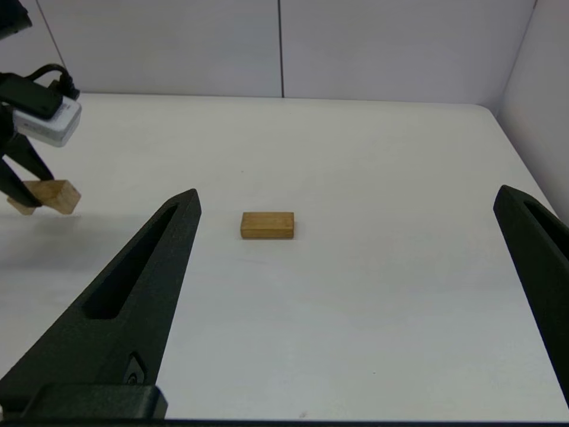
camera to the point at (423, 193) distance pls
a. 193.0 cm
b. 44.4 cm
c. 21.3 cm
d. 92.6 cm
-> b
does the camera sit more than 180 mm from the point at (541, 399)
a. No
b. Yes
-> b
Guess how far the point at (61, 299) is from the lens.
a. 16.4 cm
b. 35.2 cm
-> b
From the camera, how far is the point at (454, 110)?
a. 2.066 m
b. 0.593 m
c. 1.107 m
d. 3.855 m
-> b
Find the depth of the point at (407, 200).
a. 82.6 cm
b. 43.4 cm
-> b
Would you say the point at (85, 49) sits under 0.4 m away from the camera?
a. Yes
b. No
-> b
